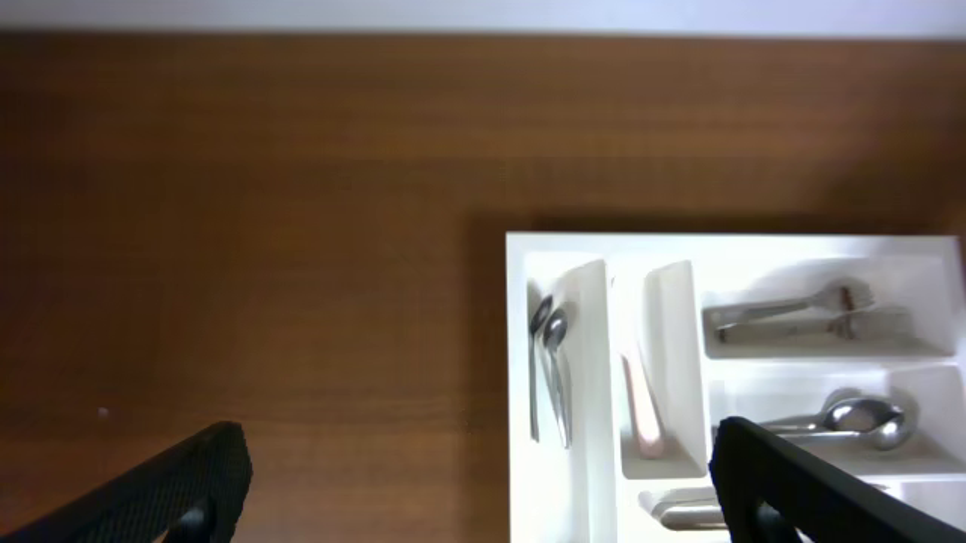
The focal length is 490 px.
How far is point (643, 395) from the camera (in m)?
0.469
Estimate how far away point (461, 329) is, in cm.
48.0
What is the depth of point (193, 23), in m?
0.512
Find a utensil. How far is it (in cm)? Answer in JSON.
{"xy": [842, 296], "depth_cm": 49.1}
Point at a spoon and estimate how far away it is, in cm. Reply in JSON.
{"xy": [864, 420], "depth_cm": 46.4}
